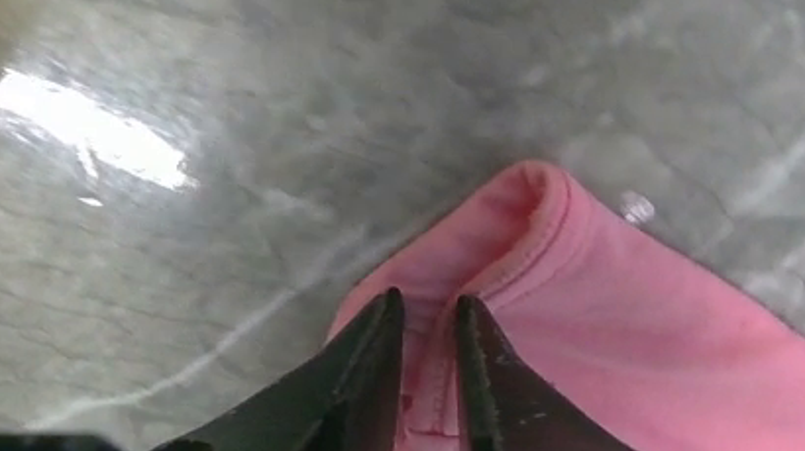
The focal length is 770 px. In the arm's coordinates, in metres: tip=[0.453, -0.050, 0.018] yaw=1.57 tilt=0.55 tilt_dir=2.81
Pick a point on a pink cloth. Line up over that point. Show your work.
Pink cloth: pixel (666, 353)
Going straight down, the gripper lands at: (422, 301)
Offset right in the picture ≈ 0.054 m
Offset up in the picture ≈ -0.018 m
Picture right, in the arm's axes = (cos(yaw), sin(yaw)) = (cos(1.57), sin(1.57)) = (0.001, 1.000)
Picture up, in the arm's axes = (-sin(yaw), cos(yaw)) = (-1.000, 0.001)
Move = offset right · picture right + offset up · picture up = 0.054 · (0.001, 1.000) + (-0.018) · (-1.000, 0.001) = (0.018, 0.054) m
New position = tip + move = (0.453, -0.050) + (0.018, 0.054) = (0.471, 0.004) m
Length of the move = √(0.018² + 0.054²) = 0.057 m
Lined up to begin with (within 0.02 m)? 0.057 ≥ 0.02, so no
